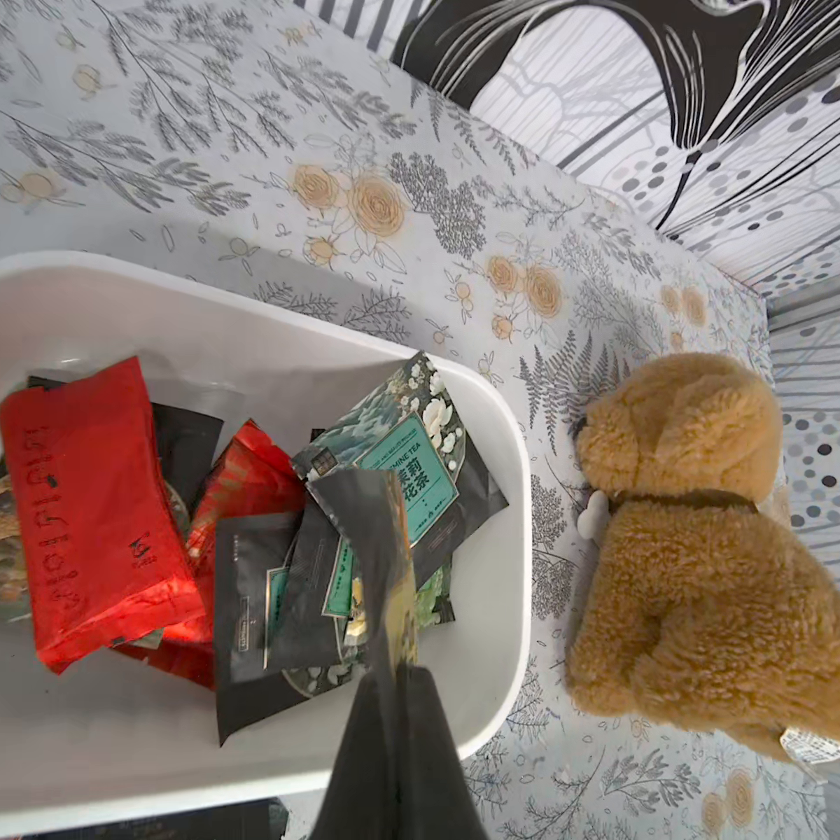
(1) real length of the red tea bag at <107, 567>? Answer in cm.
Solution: About 9.5 centimetres.
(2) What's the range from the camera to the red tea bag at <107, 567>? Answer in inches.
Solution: About 6.7 inches.
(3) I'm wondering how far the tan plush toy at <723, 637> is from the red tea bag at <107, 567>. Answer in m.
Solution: About 0.301 metres.
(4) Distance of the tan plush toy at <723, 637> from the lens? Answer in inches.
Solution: About 10.1 inches.
